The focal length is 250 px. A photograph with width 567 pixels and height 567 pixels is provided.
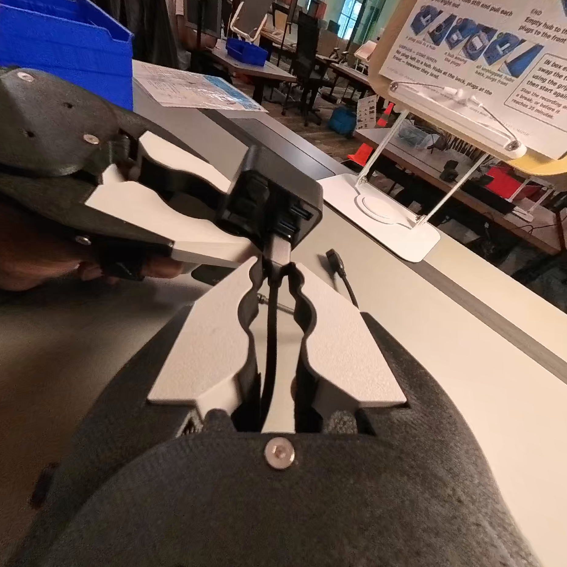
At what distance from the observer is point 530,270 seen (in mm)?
1519

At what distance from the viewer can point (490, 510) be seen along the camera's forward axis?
4.7 cm

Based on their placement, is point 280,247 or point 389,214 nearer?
point 280,247

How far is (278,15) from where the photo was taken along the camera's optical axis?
158.58 inches

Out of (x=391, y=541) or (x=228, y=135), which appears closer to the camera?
(x=391, y=541)

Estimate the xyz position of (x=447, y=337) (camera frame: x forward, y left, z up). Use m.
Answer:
(0.292, -0.192, -0.064)

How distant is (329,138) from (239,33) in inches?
70.48

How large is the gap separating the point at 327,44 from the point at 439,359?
5.248 metres

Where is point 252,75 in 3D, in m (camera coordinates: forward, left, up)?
(2.033, 0.260, 1.717)

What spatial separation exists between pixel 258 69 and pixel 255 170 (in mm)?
2598

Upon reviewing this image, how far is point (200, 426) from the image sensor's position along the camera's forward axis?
63mm

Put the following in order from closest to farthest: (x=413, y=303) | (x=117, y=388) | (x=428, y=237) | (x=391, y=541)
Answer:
(x=391, y=541) → (x=117, y=388) → (x=413, y=303) → (x=428, y=237)

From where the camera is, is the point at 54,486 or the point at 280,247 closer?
the point at 54,486

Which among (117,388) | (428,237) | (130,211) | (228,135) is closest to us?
(117,388)

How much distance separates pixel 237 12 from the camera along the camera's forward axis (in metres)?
2.233

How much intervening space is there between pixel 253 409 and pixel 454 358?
0.758ft

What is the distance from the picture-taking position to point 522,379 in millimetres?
285

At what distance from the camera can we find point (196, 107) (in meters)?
0.515

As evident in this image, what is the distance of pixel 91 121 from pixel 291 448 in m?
0.174

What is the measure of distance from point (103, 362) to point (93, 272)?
63 mm

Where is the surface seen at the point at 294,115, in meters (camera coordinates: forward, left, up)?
(3.871, -0.162, 2.639)

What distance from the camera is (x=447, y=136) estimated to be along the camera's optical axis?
1.705m

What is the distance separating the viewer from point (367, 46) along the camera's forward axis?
378.2 cm
